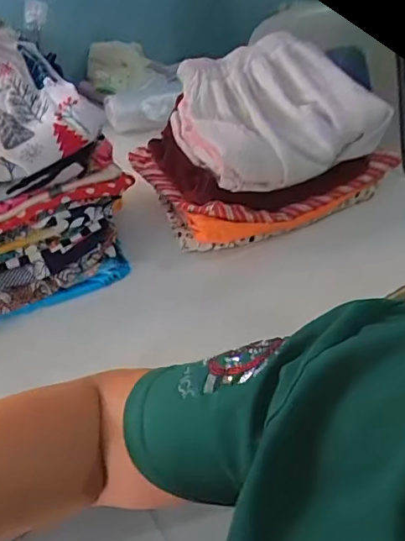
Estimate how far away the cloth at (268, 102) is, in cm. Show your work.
Edge pixels: (171, 113), (394, 113)
Physical size ~ 27.1 cm
Size in the image = 394 - 171 = 223 px
Focal length ~ 510 px
Distance = focal length * physical size / size in the image = 510 * 27.1 / 223 = 62.0 cm
